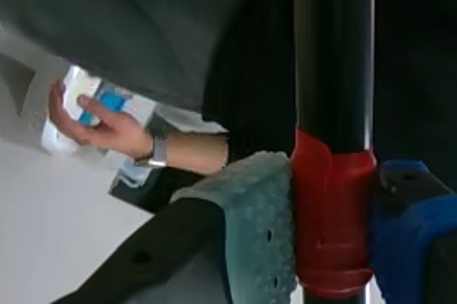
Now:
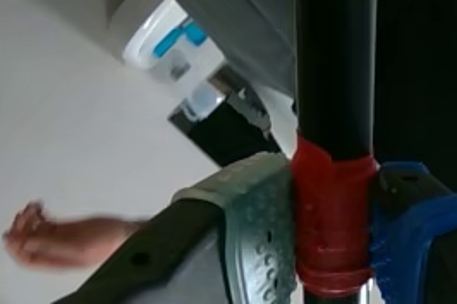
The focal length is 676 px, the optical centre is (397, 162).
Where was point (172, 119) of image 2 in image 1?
[113, 191]
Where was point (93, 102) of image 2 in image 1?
[29, 198]
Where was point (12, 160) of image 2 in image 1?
out of view
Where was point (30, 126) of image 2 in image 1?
out of view
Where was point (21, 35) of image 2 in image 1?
out of view
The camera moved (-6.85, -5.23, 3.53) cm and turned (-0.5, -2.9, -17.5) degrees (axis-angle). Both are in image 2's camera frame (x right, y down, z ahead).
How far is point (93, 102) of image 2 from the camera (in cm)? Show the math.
Same point in image 1: (29, 198)
Lens distortion: too large to triangulate
Depth by eye ≈ 227.7 cm
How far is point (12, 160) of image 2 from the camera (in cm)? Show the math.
Same point in image 1: out of view, so can't triangulate
Depth by eye ≈ 223.3 cm
